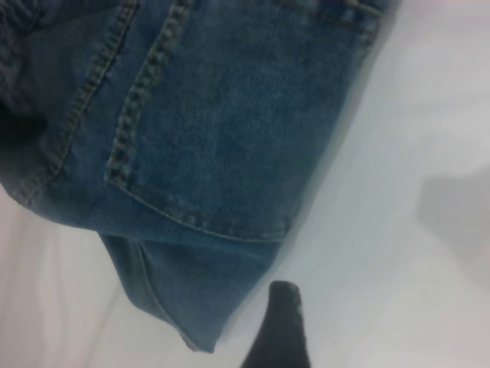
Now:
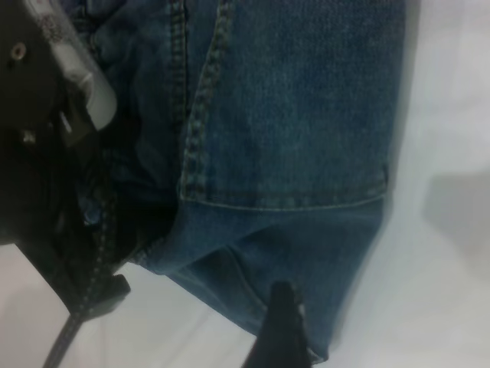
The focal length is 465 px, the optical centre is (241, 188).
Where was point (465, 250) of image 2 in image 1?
out of view
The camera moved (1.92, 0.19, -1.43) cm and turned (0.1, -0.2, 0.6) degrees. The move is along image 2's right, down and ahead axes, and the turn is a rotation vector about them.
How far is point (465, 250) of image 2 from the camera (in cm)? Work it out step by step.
Match in image 1: out of view, so can't triangulate
Depth by eye ≈ 21.7 cm
